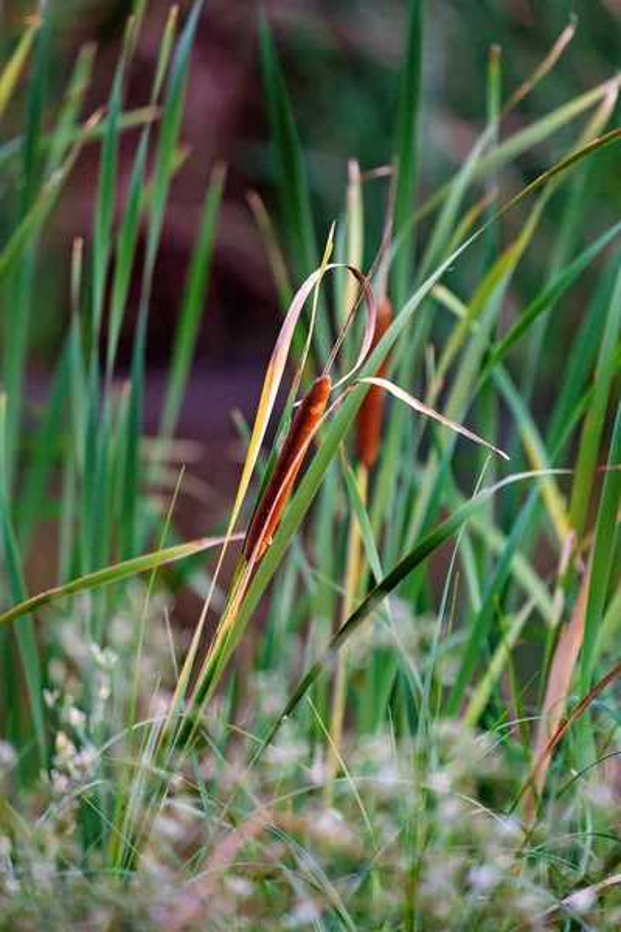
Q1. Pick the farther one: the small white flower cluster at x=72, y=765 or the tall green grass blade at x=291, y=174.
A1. tall green grass blade

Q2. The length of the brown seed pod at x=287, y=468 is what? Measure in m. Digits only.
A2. 0.15

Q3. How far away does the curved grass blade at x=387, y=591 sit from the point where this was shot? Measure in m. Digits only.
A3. 1.34

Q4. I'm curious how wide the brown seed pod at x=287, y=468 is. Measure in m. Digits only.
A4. 0.02

